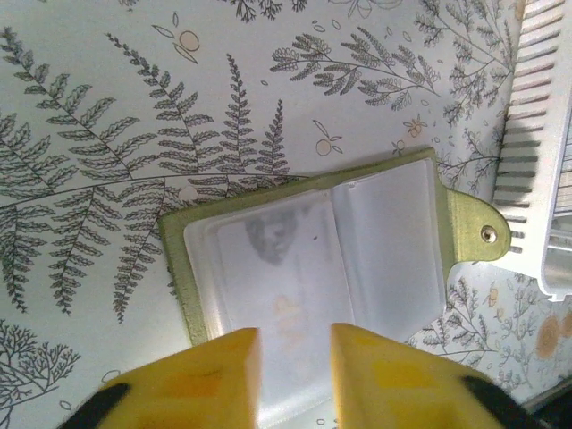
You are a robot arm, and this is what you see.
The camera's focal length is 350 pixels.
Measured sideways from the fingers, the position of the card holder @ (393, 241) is 5.2cm right.
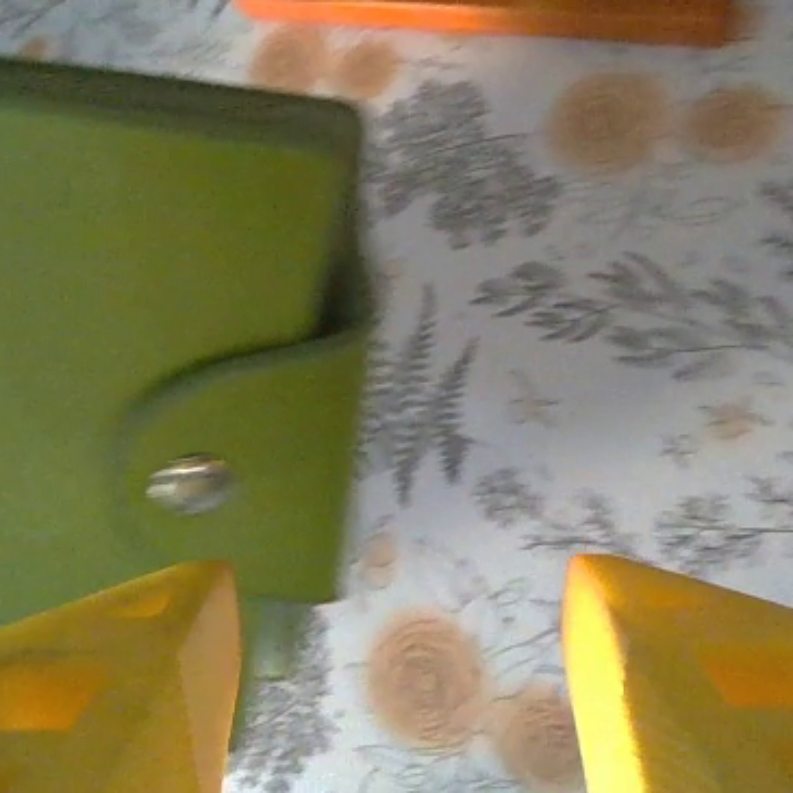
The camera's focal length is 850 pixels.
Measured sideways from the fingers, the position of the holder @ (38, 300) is 4.7cm left.
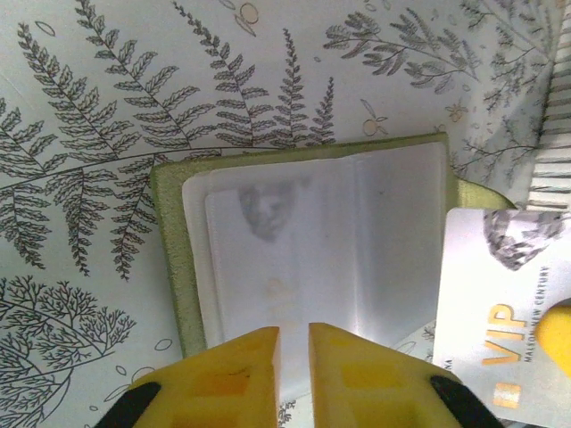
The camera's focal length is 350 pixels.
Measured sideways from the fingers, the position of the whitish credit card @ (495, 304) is 7.2cm right.
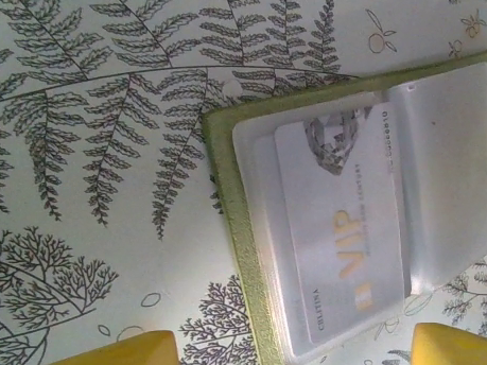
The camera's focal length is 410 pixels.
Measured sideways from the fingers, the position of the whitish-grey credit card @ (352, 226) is 2.3cm right.
